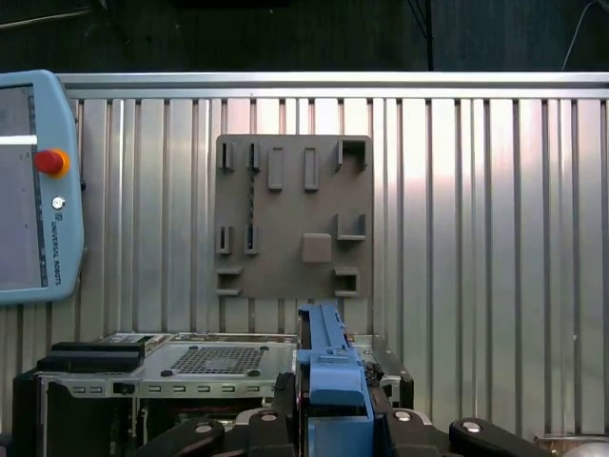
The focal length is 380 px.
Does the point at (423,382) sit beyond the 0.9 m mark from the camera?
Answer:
nope
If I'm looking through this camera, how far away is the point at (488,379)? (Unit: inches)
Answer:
The depth is 20 in.
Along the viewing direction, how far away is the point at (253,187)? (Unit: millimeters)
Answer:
Its depth is about 493 mm.
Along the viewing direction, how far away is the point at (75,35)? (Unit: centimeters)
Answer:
Maybe 134 cm.
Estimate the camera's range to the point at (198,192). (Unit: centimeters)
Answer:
It's roughly 51 cm from the lens.
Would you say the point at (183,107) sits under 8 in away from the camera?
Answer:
nope
